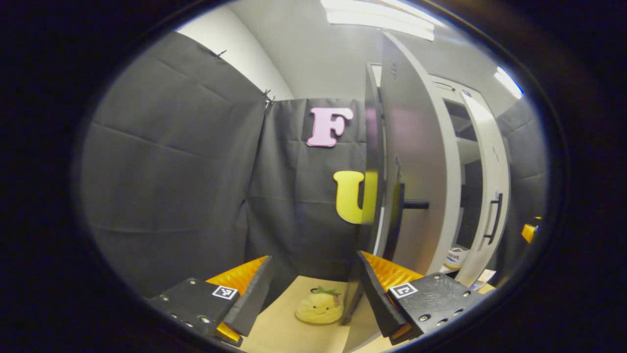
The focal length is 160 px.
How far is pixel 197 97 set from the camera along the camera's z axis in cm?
49.6

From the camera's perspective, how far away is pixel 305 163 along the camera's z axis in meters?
0.935

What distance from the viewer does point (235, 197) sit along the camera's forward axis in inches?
32.01

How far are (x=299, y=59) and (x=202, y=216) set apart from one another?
251.9cm

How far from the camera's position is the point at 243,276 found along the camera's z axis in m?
0.093

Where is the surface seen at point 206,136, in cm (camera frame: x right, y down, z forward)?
(-51.6, -23.2, 60.5)

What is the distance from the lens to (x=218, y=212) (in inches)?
26.83

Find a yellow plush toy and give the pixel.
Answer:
[319,306]

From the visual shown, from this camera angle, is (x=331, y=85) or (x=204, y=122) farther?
(x=331, y=85)

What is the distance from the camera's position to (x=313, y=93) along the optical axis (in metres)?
2.618

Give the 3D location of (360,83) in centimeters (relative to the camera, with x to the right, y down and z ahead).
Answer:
(79.4, -180.1, 209.4)

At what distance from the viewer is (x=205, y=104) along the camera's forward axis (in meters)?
0.556

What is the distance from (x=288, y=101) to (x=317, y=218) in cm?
98.7

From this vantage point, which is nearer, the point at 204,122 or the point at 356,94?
the point at 204,122

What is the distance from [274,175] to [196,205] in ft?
1.647

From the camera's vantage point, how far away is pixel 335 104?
3.309 ft

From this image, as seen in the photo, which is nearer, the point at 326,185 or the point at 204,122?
the point at 204,122

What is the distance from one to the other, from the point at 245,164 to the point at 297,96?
258.9 cm
